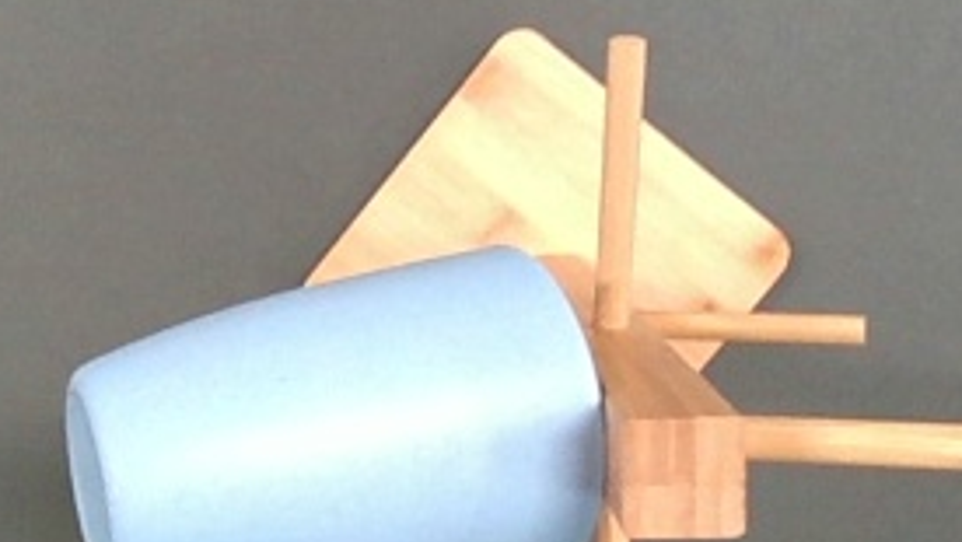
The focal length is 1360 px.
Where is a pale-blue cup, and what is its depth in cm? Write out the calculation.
Location: (372, 435)
Endpoints: (74, 491), (597, 393)
Apparent span = sqrt((597 - 74)^2 + (491 - 393)^2) = 532 px
Physical span: about 11.5 cm
Depth = focal length * physical span / apparent span = 1360 * 11.5 / 532 = 29.4 cm
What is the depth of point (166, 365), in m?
0.294
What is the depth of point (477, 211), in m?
0.598
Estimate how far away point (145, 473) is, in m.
0.282
